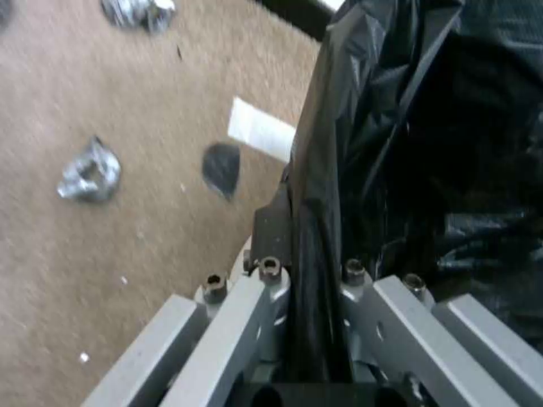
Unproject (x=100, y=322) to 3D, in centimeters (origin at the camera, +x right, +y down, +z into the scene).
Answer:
(-18.1, 9.2, 28.9)

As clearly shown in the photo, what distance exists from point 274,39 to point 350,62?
0.38 metres

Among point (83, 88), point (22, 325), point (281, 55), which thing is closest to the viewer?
point (22, 325)

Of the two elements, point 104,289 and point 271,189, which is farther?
point 271,189

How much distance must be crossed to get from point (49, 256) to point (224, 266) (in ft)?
0.60

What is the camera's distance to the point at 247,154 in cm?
40.0

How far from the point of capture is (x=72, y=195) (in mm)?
302

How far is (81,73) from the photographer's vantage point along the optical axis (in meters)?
0.33

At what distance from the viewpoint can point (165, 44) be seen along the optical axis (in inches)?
15.23

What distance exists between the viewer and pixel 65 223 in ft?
0.97

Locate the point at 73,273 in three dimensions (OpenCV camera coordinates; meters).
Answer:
(-0.209, 0.053, 0.289)

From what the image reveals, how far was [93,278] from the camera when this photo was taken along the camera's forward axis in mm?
295

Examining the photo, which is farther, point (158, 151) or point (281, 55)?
point (281, 55)

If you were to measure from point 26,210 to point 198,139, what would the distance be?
0.19m

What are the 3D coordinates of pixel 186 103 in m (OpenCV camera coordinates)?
(-0.117, -0.106, 0.379)

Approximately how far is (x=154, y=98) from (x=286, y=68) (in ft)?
0.72

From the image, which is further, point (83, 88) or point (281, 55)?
point (281, 55)

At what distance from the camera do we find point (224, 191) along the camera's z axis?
1.223 ft

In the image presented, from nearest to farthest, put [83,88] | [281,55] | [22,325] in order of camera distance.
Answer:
[22,325]
[83,88]
[281,55]

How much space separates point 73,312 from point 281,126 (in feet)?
1.05

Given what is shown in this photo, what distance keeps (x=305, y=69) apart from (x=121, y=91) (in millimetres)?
292

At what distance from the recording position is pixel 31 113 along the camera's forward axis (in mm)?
304

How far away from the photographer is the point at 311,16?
0.48 metres
